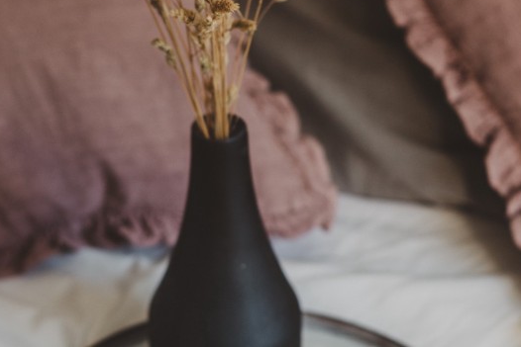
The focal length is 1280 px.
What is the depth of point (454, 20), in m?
0.93
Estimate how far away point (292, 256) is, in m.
0.99
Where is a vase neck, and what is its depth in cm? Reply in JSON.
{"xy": [222, 186], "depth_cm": 75.2}
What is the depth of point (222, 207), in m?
0.76
